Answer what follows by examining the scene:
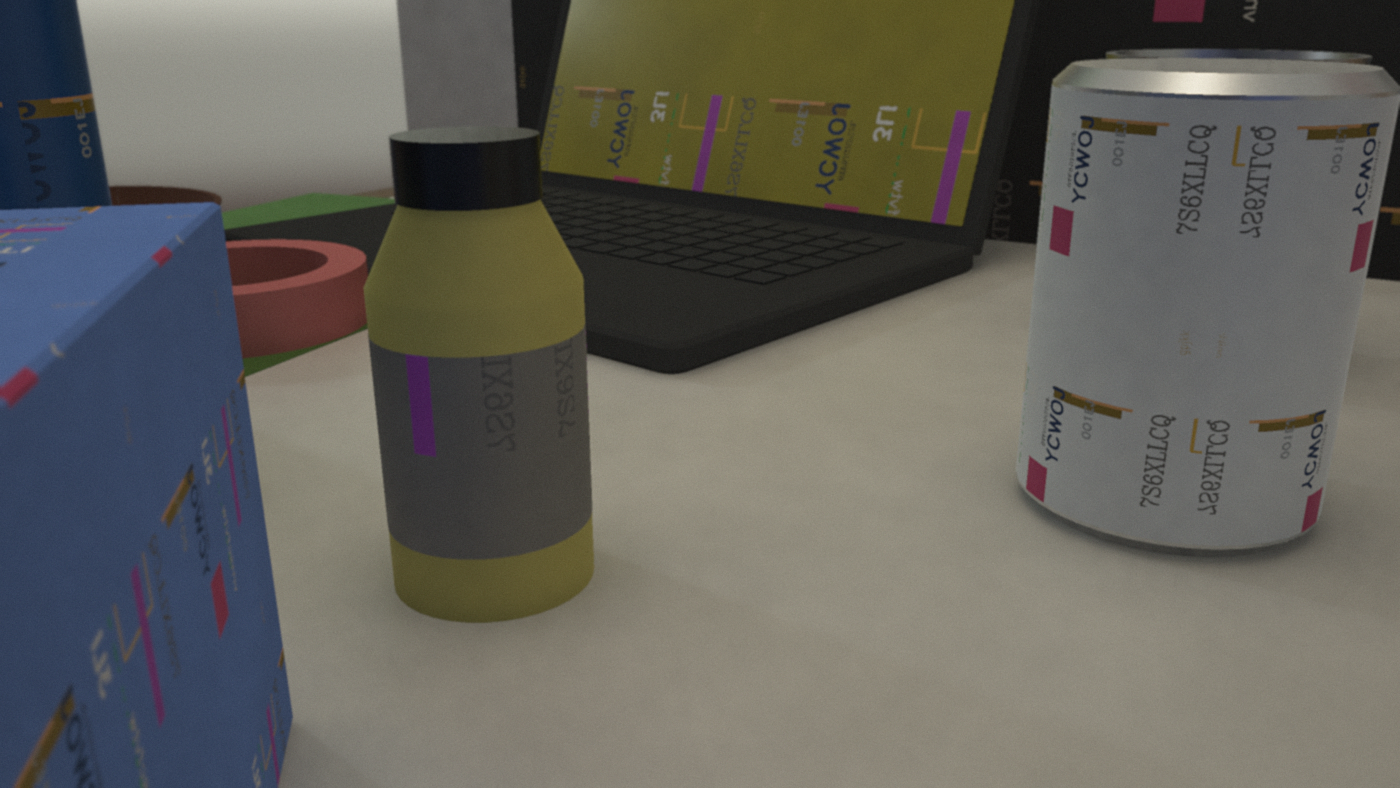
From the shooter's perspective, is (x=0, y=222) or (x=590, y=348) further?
(x=590, y=348)

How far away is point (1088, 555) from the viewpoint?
270 mm

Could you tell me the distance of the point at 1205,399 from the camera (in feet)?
0.831

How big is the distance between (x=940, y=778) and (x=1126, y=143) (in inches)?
5.54

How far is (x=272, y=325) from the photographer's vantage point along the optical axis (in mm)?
423

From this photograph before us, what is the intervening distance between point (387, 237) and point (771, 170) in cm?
41.6

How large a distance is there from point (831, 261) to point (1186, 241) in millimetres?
274

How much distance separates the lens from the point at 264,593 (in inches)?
7.52

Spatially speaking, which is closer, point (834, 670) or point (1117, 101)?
point (834, 670)

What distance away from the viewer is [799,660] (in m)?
0.228

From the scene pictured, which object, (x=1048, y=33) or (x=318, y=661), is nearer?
(x=318, y=661)

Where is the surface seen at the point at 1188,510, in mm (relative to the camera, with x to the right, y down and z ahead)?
(112, 27, 262)

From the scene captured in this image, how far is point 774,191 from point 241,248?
0.901 ft

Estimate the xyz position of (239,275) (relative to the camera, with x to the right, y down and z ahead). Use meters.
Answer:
(-0.201, -0.052, 0.498)

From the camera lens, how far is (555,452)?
0.780 feet

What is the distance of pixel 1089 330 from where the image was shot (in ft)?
0.866

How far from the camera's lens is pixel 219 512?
163mm

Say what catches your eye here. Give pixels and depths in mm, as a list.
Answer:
- laptop [757,162]: 629 mm
- can [1199,295]: 247 mm
